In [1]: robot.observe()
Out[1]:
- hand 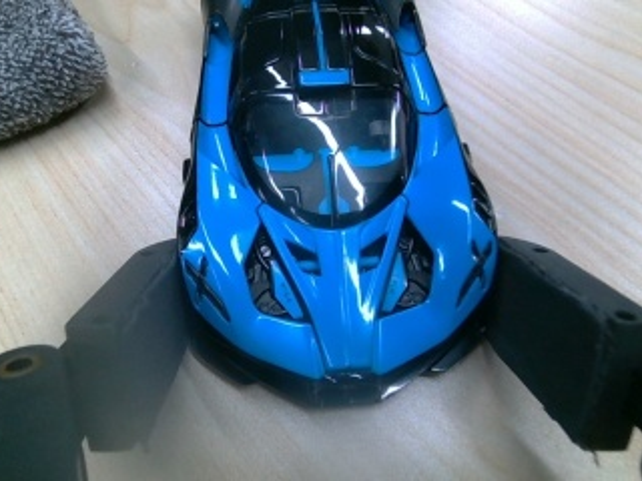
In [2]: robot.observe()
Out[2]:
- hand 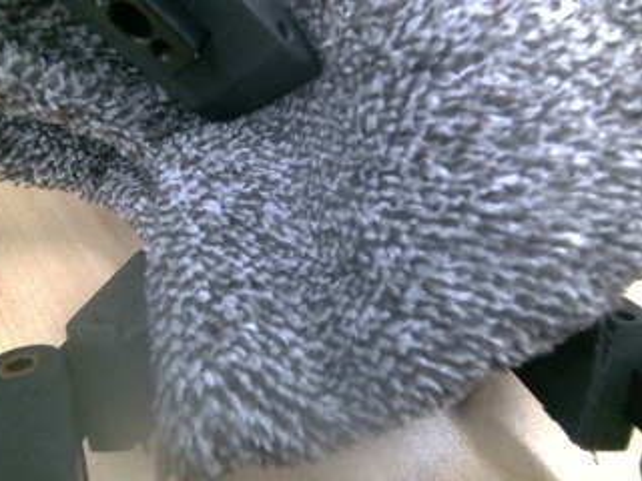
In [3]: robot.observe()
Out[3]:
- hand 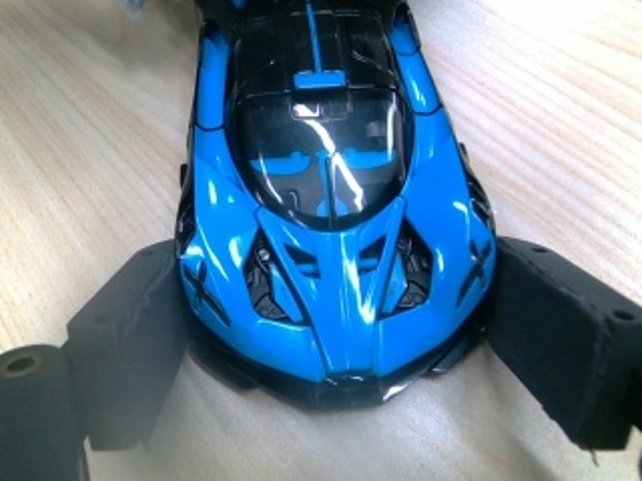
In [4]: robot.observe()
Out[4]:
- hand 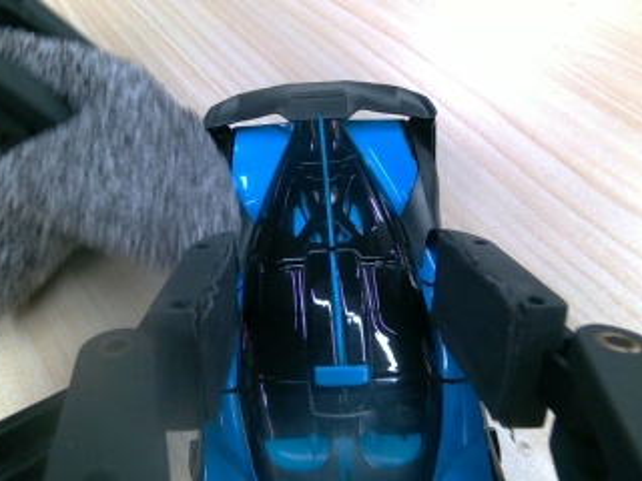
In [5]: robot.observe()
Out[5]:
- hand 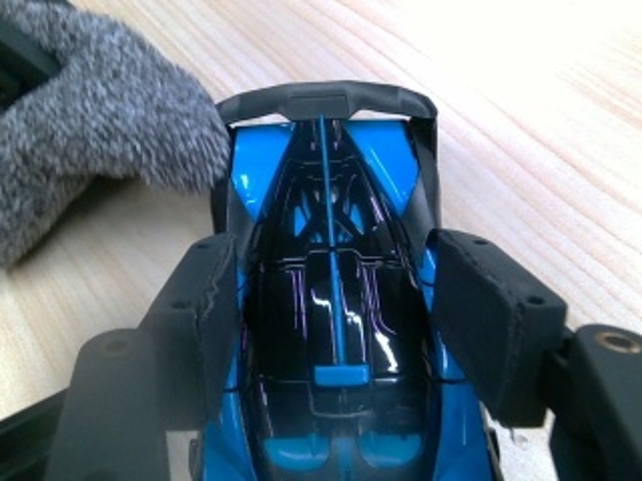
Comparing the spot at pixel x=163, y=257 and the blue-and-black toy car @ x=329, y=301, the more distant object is the spot at pixel x=163, y=257.
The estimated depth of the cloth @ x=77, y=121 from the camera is 4.5 in.
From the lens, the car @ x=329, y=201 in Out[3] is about 3.7 in away.
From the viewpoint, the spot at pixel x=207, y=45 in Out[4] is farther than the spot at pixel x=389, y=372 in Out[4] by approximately 4.4 in.
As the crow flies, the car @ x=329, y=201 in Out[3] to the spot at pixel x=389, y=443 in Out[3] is 2.1 in.
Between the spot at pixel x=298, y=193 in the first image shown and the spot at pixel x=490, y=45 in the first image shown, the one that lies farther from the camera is the spot at pixel x=490, y=45 in the first image shown.
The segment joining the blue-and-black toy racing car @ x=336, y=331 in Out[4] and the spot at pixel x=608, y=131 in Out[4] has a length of 5.8 in.
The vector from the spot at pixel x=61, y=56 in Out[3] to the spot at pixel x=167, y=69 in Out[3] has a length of 1.6 in.
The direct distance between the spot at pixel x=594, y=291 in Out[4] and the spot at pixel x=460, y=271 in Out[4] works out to 3.1 in.
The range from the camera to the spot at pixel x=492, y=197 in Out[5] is 6.1 in.
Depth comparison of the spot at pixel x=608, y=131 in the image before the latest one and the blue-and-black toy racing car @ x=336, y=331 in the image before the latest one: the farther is the spot at pixel x=608, y=131 in the image before the latest one.
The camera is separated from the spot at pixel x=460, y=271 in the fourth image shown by 3.3 in.
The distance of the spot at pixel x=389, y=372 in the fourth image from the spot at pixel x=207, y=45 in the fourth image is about 6.8 in.
